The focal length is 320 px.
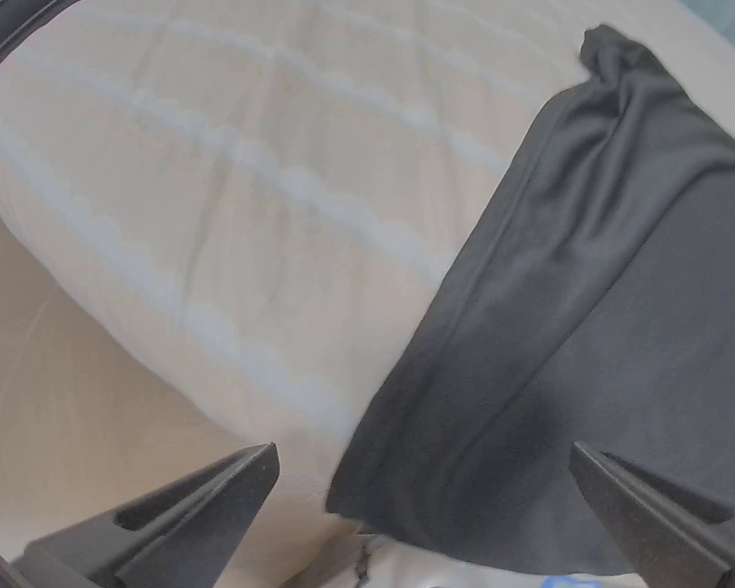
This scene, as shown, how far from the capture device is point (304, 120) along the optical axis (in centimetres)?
16.1

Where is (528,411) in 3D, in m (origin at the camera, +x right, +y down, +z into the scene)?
(0.070, 0.053, 0.124)

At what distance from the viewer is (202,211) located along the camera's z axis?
0.143m

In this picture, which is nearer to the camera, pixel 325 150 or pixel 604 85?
pixel 325 150

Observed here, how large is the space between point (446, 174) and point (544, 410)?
0.410 ft

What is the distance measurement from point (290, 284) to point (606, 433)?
0.164 m

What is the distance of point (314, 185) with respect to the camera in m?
0.148

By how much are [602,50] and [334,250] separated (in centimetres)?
29.0

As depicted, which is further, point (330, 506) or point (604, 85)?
point (604, 85)

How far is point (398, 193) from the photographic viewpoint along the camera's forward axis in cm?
14.9

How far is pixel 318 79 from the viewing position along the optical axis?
0.564 feet

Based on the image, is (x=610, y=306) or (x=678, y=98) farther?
(x=678, y=98)

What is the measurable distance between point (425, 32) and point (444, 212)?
16.5cm

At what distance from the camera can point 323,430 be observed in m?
0.121

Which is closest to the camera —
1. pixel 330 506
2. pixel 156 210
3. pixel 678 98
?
pixel 330 506

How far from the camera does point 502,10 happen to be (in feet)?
0.720

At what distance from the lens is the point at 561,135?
0.533ft

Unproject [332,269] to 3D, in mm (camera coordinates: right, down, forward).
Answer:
(-15, -10, 136)

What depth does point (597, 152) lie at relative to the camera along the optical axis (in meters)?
0.159

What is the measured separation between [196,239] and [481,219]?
0.133m

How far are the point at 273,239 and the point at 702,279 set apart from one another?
25.7 cm

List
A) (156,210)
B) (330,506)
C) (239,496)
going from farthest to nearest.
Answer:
(156,210) → (330,506) → (239,496)

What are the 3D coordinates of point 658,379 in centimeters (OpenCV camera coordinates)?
(15.3, 4.7, 12.3)
